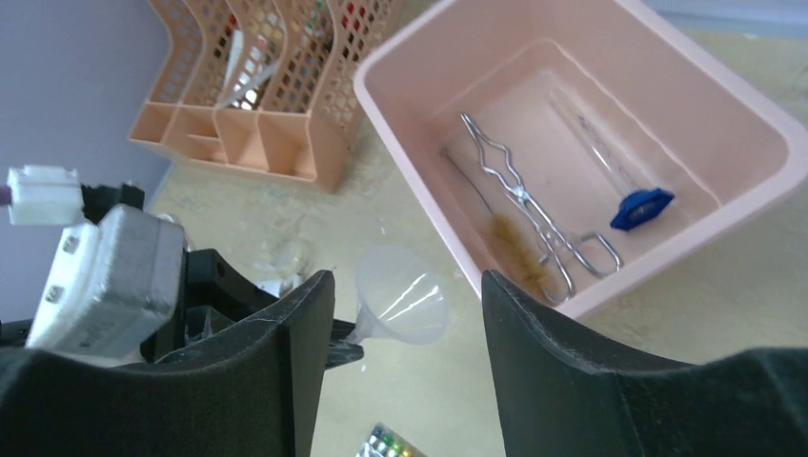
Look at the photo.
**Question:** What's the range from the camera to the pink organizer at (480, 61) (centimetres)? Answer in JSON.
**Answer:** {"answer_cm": 42.8}

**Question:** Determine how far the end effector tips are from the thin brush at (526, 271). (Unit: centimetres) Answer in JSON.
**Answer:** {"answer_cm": 28.3}

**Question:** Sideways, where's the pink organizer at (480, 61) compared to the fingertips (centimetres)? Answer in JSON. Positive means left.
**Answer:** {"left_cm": -7.3}

